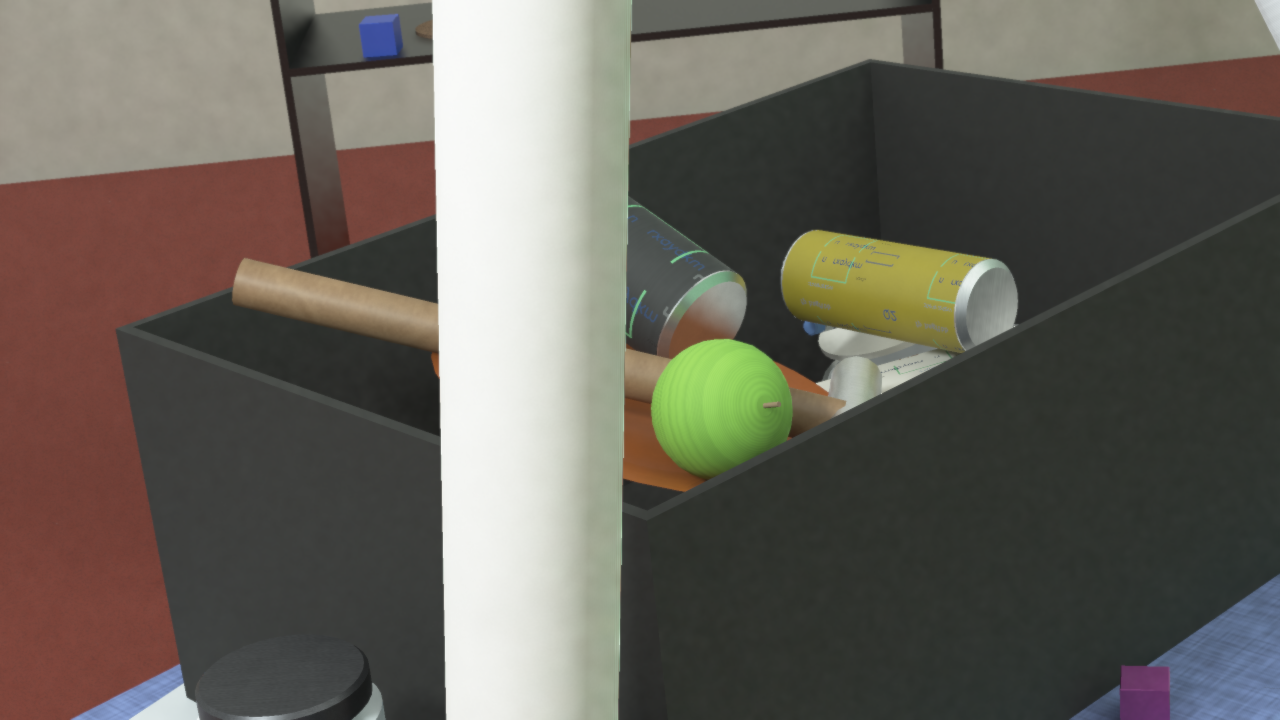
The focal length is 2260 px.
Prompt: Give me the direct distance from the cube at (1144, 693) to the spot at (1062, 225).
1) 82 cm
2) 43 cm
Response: 2

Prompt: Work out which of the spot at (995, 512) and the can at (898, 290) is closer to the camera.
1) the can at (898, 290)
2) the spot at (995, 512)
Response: 2

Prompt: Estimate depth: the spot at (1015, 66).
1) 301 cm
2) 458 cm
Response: 2

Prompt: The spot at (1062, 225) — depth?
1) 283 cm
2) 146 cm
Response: 2

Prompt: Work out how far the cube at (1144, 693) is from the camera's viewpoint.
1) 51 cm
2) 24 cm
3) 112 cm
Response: 3

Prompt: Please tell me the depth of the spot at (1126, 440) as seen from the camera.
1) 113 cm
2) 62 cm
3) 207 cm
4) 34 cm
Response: 1

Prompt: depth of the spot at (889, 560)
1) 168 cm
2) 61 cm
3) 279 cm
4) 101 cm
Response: 4

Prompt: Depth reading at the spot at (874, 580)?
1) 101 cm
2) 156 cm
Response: 1

